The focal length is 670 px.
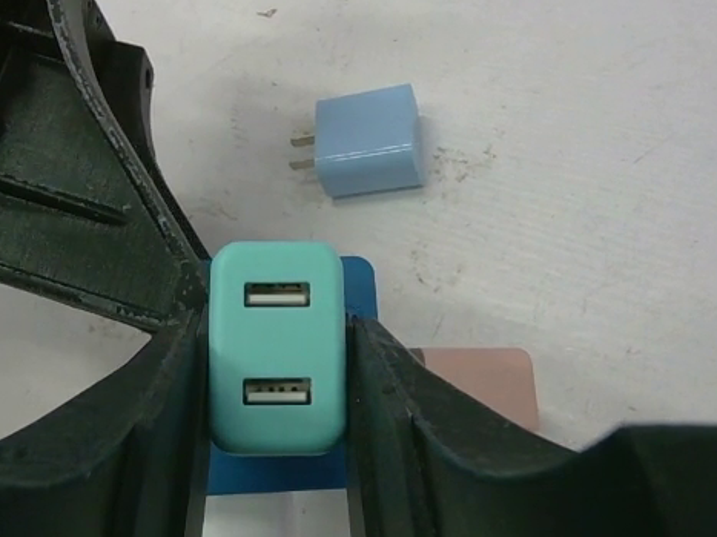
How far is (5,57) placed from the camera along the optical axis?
163 mm

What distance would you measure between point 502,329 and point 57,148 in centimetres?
17.0

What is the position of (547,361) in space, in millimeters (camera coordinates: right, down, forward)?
(67, 33, 249)

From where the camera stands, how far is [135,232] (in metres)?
0.16

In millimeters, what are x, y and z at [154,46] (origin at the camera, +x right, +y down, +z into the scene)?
(-120, -131, 378)

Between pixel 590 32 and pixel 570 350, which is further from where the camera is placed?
pixel 590 32

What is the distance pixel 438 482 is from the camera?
0.07 meters

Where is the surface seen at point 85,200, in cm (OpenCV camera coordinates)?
(-6.9, -1.7, 16.1)

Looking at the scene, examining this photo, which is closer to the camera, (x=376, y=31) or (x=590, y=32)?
(x=590, y=32)

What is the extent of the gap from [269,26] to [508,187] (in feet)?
0.55

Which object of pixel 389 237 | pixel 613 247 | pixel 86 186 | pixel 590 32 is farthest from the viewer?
pixel 590 32

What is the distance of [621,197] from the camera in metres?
0.27

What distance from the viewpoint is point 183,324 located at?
0.425ft

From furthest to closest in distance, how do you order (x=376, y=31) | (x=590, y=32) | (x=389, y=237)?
(x=376, y=31) → (x=590, y=32) → (x=389, y=237)

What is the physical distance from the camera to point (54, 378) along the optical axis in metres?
0.29

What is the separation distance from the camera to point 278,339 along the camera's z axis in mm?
122

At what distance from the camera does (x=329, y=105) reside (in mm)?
291

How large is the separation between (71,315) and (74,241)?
0.537ft

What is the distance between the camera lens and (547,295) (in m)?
0.26

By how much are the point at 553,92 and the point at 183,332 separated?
0.23 metres

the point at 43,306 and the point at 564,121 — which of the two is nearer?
the point at 564,121

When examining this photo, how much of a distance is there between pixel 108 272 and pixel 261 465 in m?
0.06

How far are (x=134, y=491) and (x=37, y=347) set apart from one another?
0.857 ft
